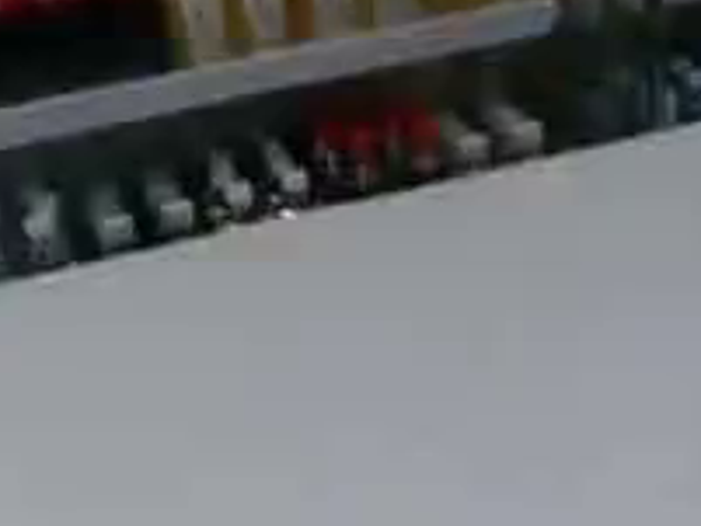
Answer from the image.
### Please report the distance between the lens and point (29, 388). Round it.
45 cm

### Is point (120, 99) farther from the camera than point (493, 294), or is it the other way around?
point (120, 99)

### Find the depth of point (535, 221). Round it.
53 cm

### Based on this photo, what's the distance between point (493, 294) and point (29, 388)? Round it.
19 cm

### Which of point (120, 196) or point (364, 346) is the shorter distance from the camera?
point (364, 346)

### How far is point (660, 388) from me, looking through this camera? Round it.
38 cm

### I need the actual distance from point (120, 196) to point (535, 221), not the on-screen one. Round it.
99 cm

